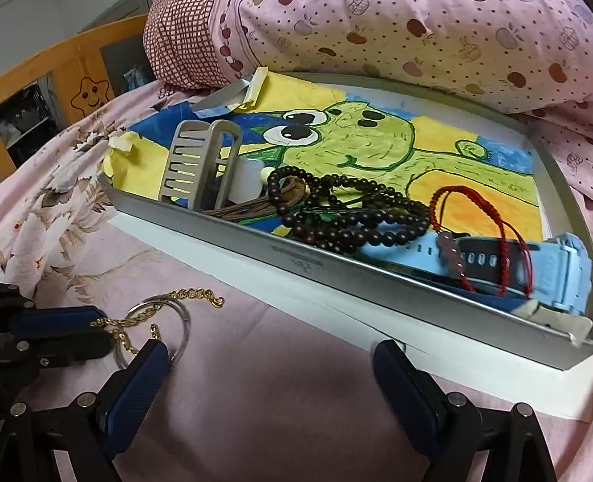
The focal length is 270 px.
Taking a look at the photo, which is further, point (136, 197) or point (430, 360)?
point (136, 197)

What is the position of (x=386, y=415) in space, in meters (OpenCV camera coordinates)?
(0.037, 0.067, 0.087)

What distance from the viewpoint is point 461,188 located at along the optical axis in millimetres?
104

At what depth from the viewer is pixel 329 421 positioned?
88mm

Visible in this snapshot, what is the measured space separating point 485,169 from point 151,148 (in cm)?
29.5

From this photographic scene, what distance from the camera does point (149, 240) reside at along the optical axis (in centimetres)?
16.3

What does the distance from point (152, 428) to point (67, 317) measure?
74 millimetres

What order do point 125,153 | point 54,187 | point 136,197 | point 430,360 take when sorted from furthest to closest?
1. point 54,187
2. point 125,153
3. point 136,197
4. point 430,360

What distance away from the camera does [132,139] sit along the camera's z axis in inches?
7.79

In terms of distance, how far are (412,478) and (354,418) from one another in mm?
36

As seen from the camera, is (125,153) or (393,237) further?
(125,153)

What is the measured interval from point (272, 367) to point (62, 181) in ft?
1.032

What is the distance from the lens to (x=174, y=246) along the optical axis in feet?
0.514

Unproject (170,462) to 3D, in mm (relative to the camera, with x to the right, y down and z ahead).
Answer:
(-48, 87, 73)

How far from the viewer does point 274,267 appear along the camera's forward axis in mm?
139

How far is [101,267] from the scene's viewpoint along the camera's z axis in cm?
14.8

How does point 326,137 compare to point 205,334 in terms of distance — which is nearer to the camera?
point 205,334

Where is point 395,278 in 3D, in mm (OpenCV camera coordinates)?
(36, 13, 94)

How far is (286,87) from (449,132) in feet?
0.624

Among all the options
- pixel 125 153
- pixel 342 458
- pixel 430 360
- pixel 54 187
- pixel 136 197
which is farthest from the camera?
pixel 54 187

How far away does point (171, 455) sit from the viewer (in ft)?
0.248

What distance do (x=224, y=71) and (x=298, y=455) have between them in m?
0.407

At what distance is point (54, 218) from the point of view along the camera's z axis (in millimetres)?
198
